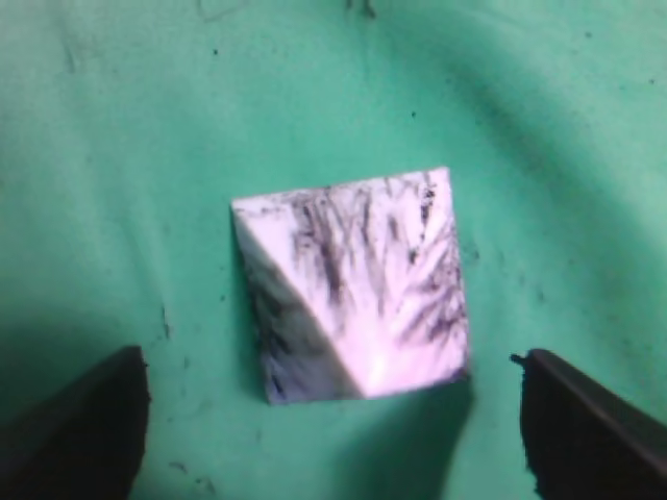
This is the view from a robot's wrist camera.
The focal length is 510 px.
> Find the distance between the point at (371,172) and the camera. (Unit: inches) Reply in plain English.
Roughly 5.0 inches.
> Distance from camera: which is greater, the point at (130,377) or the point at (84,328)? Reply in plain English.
The point at (84,328) is deeper.
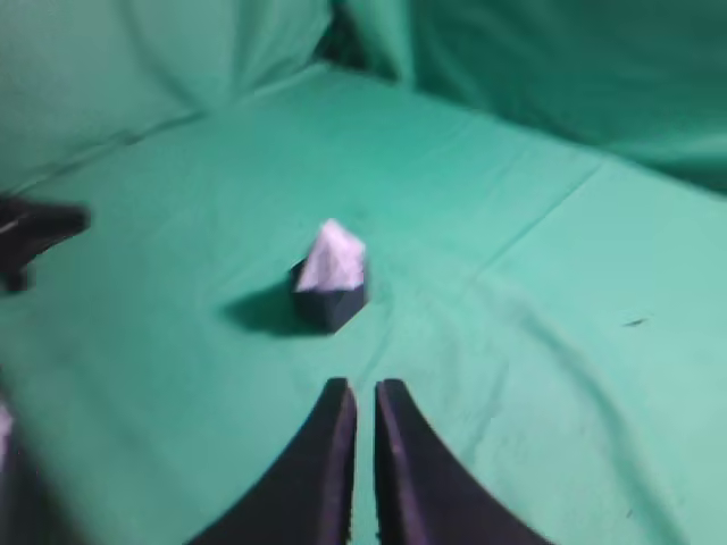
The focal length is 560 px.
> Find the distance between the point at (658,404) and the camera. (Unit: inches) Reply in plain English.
Roughly 18.6 inches.
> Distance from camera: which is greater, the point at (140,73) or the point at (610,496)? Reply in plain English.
The point at (140,73) is deeper.
